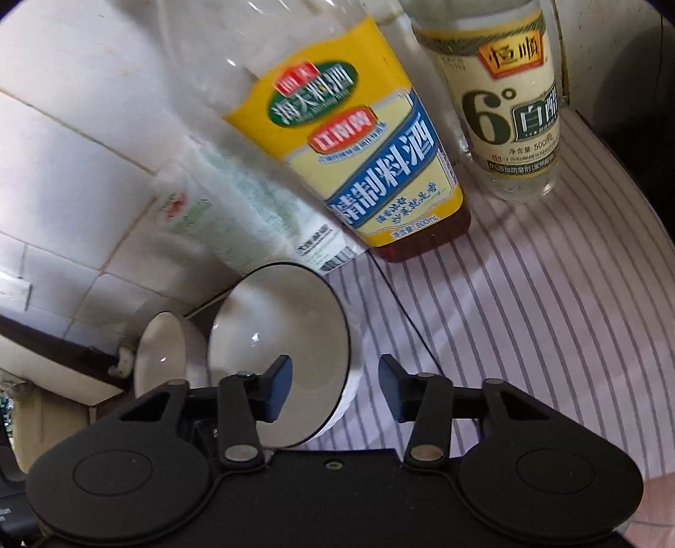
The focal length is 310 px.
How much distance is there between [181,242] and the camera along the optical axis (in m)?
0.255

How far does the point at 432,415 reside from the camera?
2.81 inches

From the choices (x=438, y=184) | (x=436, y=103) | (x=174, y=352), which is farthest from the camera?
(x=174, y=352)

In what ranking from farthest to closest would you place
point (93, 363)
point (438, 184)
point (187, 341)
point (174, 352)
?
point (93, 363) > point (174, 352) > point (187, 341) > point (438, 184)

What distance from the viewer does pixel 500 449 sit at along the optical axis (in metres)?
0.054

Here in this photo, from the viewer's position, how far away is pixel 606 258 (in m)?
0.143

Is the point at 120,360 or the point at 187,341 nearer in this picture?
the point at 187,341

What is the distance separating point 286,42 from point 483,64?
8.0cm

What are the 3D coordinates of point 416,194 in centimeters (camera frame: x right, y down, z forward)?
(4.3, -5.2, 15.8)

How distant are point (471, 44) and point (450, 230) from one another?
121 mm

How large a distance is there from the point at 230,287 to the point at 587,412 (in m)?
0.327

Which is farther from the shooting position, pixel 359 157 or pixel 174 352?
pixel 174 352

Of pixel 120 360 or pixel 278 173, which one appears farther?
pixel 120 360

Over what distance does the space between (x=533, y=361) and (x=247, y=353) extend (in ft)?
0.608

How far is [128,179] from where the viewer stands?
0.180 m

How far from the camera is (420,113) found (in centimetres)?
11.8

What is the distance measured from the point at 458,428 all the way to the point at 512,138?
163 millimetres

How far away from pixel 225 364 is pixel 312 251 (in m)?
0.100

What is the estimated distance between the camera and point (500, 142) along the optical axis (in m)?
0.138

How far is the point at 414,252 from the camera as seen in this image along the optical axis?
8.24 inches

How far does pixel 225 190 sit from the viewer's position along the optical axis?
18.8cm

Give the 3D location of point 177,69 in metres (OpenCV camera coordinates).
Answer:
(-0.085, -0.121, 0.125)

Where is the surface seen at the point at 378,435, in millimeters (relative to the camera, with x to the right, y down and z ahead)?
(28, 93, 192)
